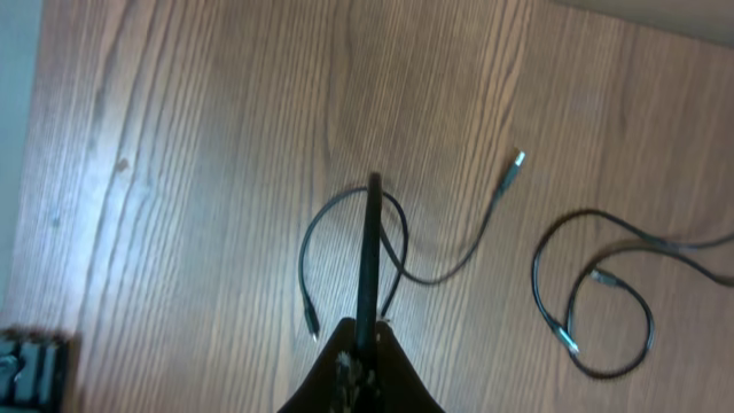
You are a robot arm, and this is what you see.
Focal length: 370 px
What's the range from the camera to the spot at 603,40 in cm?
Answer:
36.7 centimeters
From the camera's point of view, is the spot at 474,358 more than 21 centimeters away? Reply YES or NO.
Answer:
YES
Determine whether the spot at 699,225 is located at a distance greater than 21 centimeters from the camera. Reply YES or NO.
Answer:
YES
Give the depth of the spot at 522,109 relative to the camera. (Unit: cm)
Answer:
36.5 centimeters
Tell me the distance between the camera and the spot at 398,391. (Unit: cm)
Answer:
5.9 centimeters
